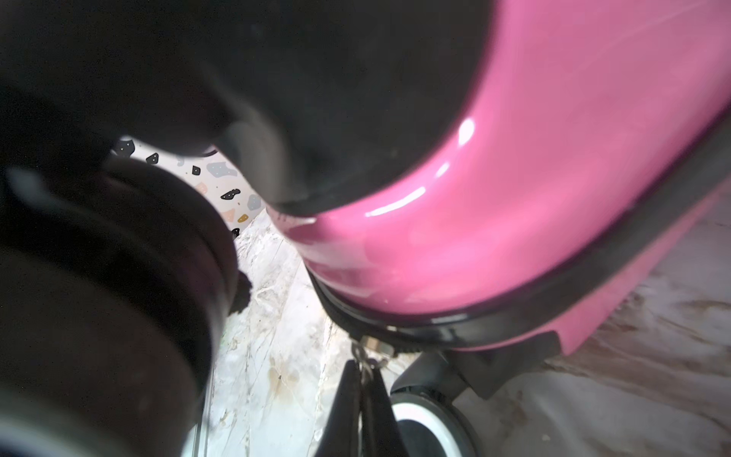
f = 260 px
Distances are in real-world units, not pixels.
Prompt: what is distance between the point at (237, 342) and the point at (267, 264)
Response: 11.0 centimetres

Prompt: Quick one: depth of the point at (227, 435)?
Response: 25.3 centimetres

Prompt: Which is closer to the camera if you compare the point at (267, 264) and the point at (478, 421)?
Response: the point at (478, 421)

Prompt: Which one is more distant from the lens: the point at (237, 342) or the point at (551, 404)?
Response: the point at (237, 342)

Prompt: If I'm looking through this camera, how far away is the point at (314, 396)?
Response: 21.7 centimetres

Prompt: Estimate, in the real 3D scene, the distance from the point at (478, 421) to the point at (314, 396).
Response: 13.2 centimetres

